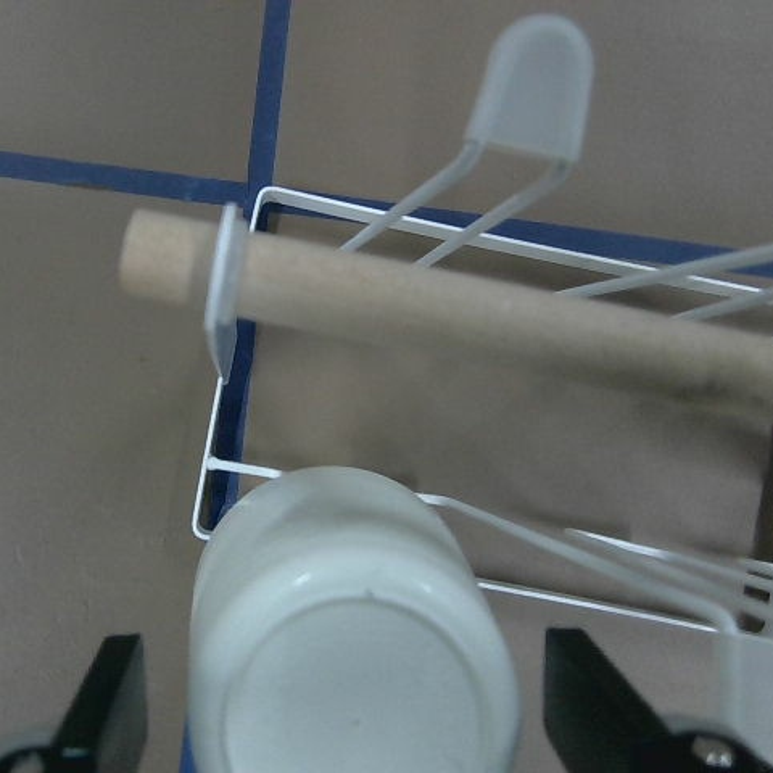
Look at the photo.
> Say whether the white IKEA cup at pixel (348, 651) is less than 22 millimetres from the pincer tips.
no
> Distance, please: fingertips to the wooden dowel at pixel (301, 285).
8.8 centimetres
